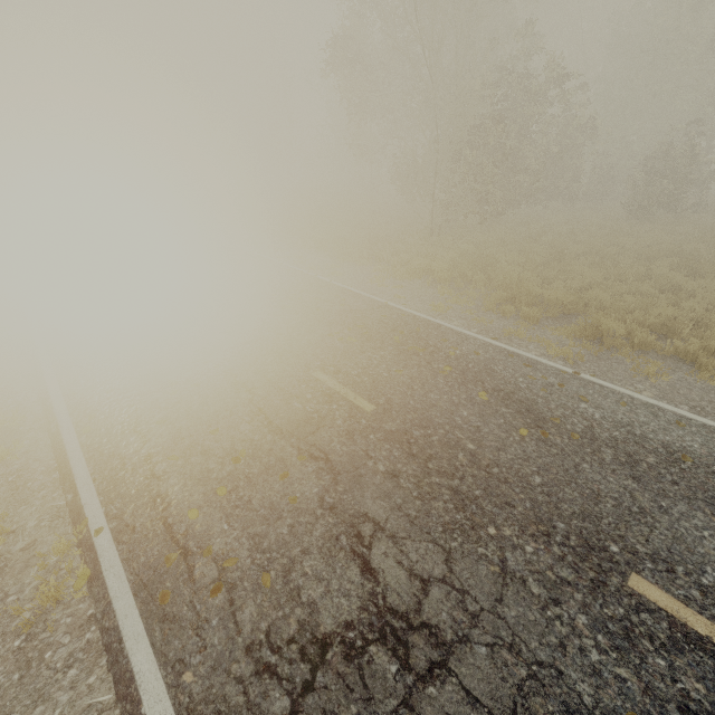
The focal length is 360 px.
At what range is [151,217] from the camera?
2156 cm

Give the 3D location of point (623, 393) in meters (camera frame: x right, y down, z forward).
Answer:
(4.55, 0.62, 6.10)

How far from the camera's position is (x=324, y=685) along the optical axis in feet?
9.30

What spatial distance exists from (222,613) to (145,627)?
0.69 metres

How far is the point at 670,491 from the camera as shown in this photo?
429 cm

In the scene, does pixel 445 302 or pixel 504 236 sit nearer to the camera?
pixel 445 302

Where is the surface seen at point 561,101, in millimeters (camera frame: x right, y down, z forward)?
(8671, -10903, 15203)

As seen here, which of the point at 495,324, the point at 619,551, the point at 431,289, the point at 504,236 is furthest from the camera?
the point at 504,236

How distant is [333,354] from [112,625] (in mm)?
4923

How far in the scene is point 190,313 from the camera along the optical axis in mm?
8977

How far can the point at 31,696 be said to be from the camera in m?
2.96

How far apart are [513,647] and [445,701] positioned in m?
0.71

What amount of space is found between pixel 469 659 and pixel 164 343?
7467 mm

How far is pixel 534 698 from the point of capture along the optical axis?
2715mm

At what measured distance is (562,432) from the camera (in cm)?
517

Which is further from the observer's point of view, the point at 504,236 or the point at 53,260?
the point at 504,236

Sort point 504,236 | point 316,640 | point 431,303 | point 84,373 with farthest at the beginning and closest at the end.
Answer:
point 504,236 → point 431,303 → point 84,373 → point 316,640

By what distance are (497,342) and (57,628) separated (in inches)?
309

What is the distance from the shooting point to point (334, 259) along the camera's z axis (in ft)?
45.7

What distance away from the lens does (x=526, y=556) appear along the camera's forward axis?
11.9ft

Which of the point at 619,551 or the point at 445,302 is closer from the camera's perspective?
the point at 619,551
